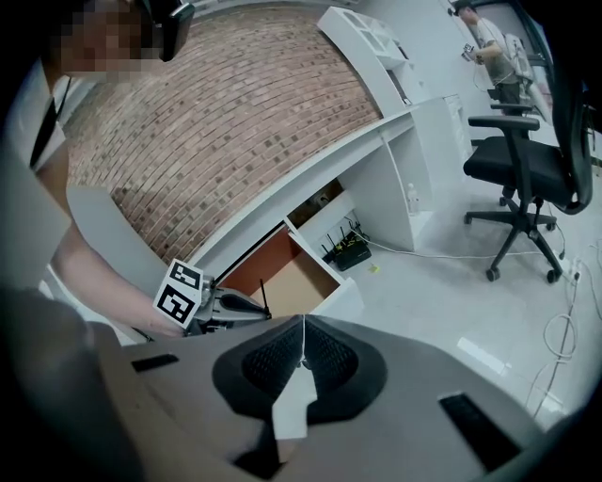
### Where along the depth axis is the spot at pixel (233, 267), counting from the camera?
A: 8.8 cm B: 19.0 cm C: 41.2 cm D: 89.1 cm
C

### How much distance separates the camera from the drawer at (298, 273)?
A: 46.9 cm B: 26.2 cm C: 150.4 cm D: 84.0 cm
A

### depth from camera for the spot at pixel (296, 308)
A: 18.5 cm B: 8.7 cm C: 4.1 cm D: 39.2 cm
D

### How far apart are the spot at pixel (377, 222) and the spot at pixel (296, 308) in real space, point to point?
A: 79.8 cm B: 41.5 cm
A

